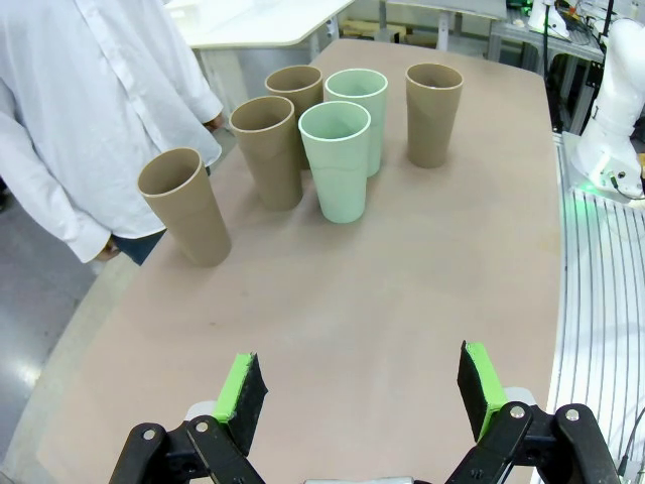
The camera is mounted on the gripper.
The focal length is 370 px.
1. Depth-wise, the spot at pixel (493, 101) or the spot at pixel (386, 252): which comes first? Answer in a sentence.
In this photo, of the spot at pixel (493, 101) and the spot at pixel (386, 252), the one closer to the camera is the spot at pixel (386, 252).
2. Say the depth of the spot at pixel (544, 36). Report lengths in centimeters. Answer in a sentence.
Seen from the camera, the spot at pixel (544, 36) lies at a depth of 132.5 centimeters.
3. What distance is there between the spot at pixel (285, 229) and the spot at pixel (307, 257) in centimeters? Answer in a sentence.
Taking depth into account, the spot at pixel (285, 229) and the spot at pixel (307, 257) are 6.4 centimeters apart.
4. So how far away from us is the spot at pixel (307, 257) in this picture in centimeters? Answer in a sentence.
The spot at pixel (307, 257) lies at roughly 50.7 centimeters from the camera.
5. What's the distance from my viewpoint to the spot at pixel (285, 229) in centimeters? Answer in a sentence.
From the viewpoint of this photo, the spot at pixel (285, 229) is 54.1 centimeters away.
6. Camera distance of the spot at pixel (587, 324) in centimeters? Answer in a sentence.
Relative to the camera, the spot at pixel (587, 324) sits at a depth of 52.8 centimeters.
